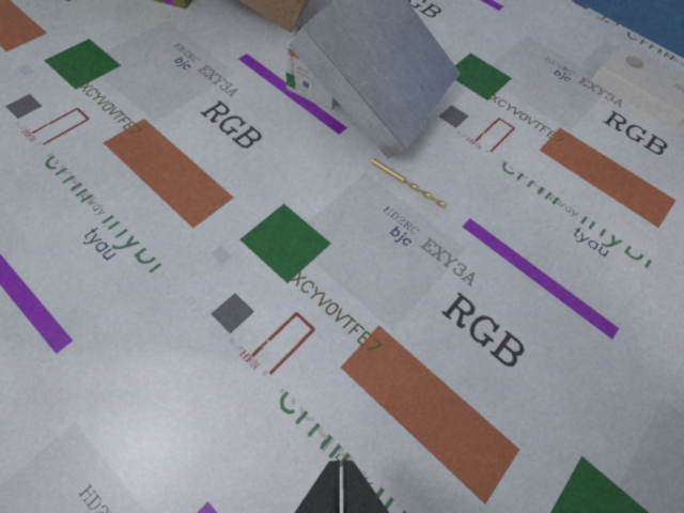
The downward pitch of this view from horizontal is 63°.
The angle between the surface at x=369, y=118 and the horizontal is 90°.
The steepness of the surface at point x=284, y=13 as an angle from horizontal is 90°.
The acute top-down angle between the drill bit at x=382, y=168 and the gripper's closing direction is 37°.
